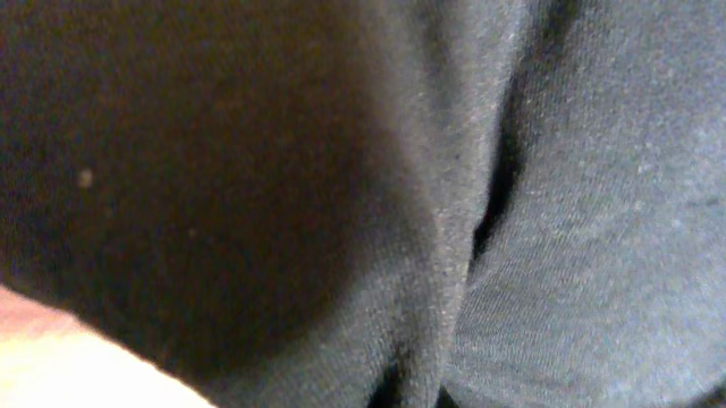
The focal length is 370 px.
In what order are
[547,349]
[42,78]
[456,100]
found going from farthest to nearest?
[547,349] > [456,100] > [42,78]

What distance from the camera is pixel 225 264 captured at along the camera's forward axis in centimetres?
7.9

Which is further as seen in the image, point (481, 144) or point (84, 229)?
point (481, 144)

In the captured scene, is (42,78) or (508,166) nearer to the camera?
(42,78)

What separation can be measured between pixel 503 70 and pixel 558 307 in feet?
0.256

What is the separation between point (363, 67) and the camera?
0.276 ft

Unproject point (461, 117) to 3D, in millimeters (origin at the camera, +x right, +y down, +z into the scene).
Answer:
(25, -23, 97)

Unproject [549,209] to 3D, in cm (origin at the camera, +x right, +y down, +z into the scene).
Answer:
(5.5, 0.1, 10.9)

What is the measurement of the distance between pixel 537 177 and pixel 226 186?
8.3 cm

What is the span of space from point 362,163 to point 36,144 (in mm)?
63

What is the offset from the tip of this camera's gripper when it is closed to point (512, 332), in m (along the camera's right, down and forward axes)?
(0.050, 0.008, 0.025)

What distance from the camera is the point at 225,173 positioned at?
7.9 centimetres

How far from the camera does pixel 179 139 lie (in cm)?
7.6

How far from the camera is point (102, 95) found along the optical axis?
0.234 feet

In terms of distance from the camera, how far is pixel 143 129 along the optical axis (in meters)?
0.074

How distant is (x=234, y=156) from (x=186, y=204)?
0.014 metres

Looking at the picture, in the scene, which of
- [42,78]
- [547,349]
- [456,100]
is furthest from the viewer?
[547,349]

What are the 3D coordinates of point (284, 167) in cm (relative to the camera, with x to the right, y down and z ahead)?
(-1.8, -0.8, 8.1)

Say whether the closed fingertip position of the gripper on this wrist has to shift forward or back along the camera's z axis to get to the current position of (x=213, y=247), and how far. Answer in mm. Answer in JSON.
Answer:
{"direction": "back", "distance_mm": 17}

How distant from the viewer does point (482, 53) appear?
96 mm

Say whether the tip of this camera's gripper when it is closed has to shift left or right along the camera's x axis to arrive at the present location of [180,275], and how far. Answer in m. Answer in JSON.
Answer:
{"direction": "left", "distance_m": 0.037}

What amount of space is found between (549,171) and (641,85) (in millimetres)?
39

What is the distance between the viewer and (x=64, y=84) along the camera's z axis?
6.9 cm

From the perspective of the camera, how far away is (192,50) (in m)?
0.075

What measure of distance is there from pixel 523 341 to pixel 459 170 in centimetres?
6.6

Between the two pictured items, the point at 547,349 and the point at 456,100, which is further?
the point at 547,349

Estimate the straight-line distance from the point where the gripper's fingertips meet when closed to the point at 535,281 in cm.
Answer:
6.0
